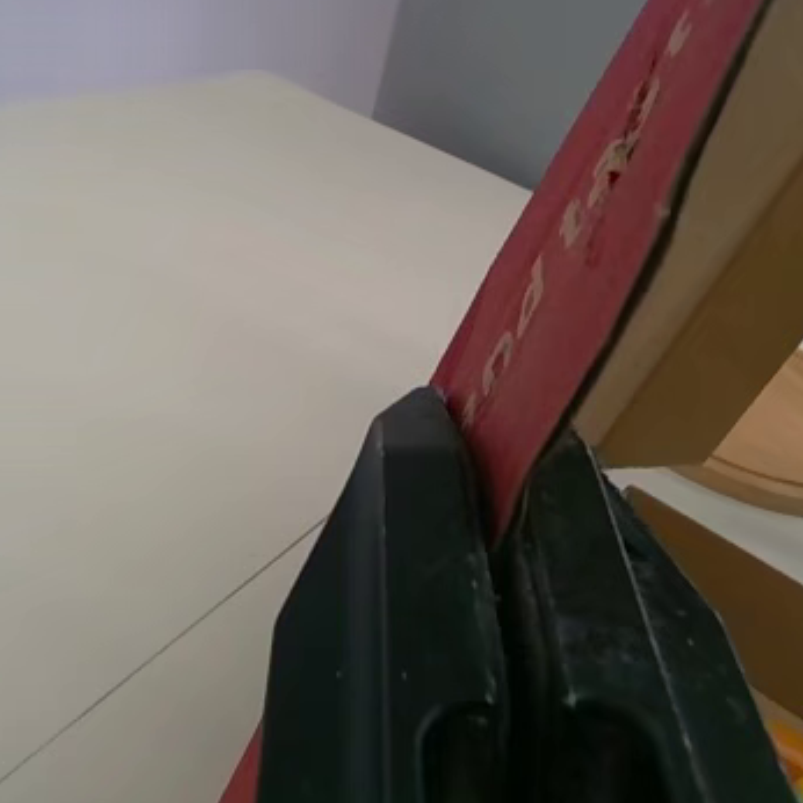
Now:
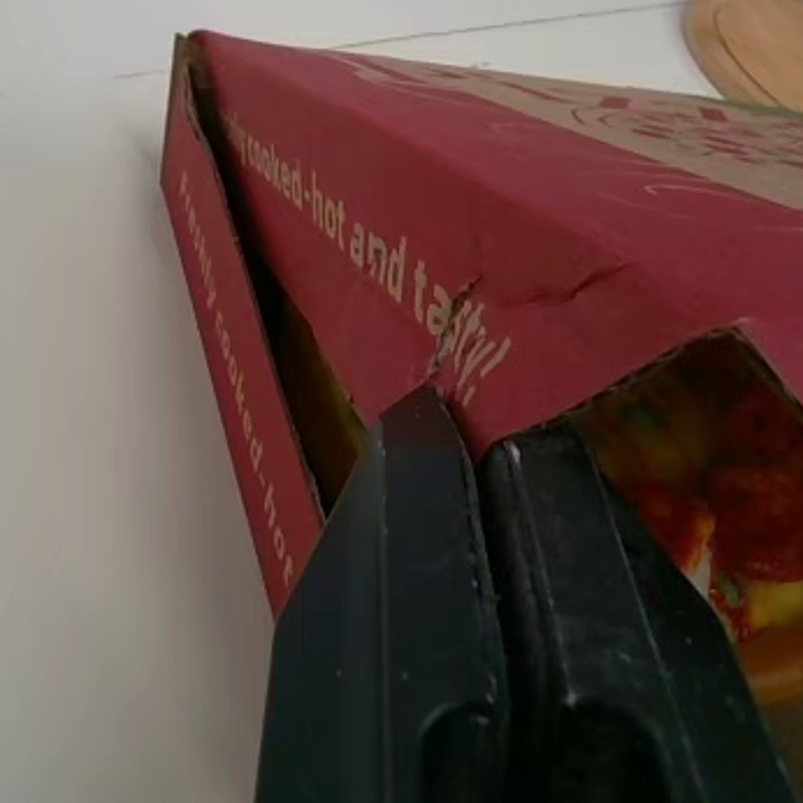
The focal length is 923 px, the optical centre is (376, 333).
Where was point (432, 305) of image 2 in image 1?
moved
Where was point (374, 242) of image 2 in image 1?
out of view
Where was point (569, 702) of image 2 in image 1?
on the gripper
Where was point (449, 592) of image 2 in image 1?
on the gripper
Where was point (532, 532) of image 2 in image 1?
on the gripper
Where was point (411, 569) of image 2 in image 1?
on the gripper
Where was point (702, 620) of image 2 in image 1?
on the gripper
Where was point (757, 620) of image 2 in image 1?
out of view
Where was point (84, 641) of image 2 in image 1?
out of view
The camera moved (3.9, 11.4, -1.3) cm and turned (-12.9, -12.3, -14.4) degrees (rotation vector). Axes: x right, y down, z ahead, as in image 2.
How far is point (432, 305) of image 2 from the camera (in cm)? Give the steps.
Match in image 1: it moved, so can't triangulate
Estimated depth ≈ 10.5 cm
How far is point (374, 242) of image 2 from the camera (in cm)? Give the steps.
Match in image 1: out of view, so can't triangulate
Estimated depth ≈ 12.5 cm
